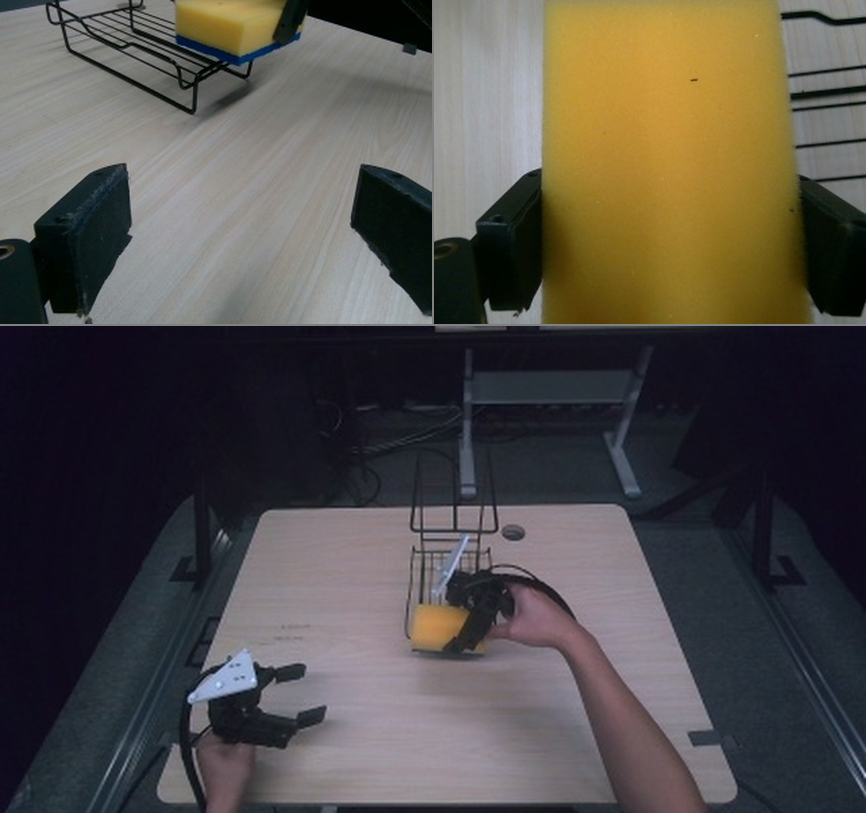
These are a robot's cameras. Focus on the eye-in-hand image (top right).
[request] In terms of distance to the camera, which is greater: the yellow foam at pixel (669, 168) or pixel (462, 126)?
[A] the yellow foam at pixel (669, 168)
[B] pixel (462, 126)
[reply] B
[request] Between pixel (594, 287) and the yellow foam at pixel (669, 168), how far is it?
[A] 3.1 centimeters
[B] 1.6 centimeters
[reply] A
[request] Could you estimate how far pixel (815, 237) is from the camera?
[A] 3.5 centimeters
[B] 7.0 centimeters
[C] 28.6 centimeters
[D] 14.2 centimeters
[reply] B
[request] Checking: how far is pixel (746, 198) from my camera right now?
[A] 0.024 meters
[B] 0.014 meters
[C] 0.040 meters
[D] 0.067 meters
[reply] D
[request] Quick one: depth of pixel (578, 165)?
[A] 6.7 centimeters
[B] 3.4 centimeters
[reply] A
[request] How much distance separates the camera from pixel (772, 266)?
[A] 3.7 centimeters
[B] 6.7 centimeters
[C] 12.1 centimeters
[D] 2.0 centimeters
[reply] B
